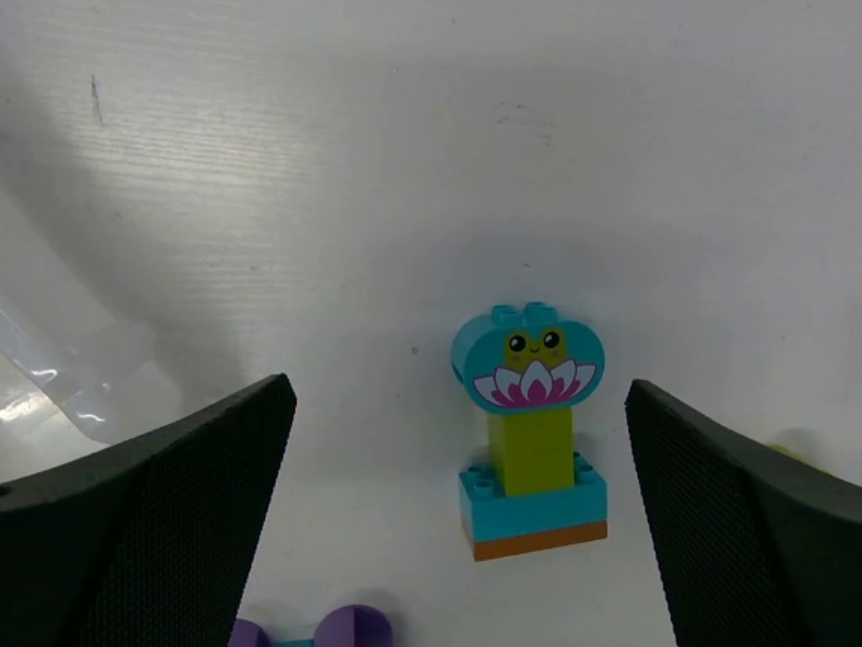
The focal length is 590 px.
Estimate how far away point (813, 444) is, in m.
0.327
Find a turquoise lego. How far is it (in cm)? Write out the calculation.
Location: (493, 516)
Endpoints: (462, 506), (605, 484)
Apparent size = √((605 - 462)² + (506 - 484)²) = 145 px
Actual size ≈ 6.6 cm
Distance = focal length × actual size / apparent size = 590 × 6.6 / 145 = 26.9 cm
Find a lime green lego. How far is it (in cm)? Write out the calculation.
Location: (531, 445)
Endpoints: (490, 455), (571, 449)
Apparent size = √((571 - 490)² + (455 - 449)²) = 81 px
Actual size ≈ 3.7 cm
Distance = focal length × actual size / apparent size = 590 × 3.7 / 81 = 27.0 cm
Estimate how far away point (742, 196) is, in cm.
29.2
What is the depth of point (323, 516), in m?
0.275
